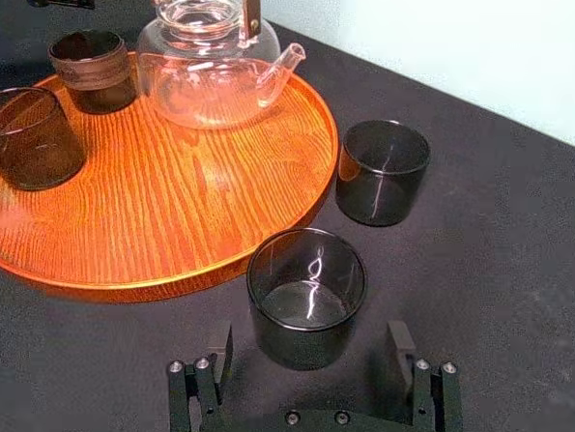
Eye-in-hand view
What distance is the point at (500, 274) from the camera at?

around 27.0 cm

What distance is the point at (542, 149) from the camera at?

around 36.7 cm

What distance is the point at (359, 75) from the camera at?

around 46.1 cm

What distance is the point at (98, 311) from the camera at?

around 25.1 cm

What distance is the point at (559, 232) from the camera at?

around 29.7 cm

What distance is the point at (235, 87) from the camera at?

around 34.3 cm

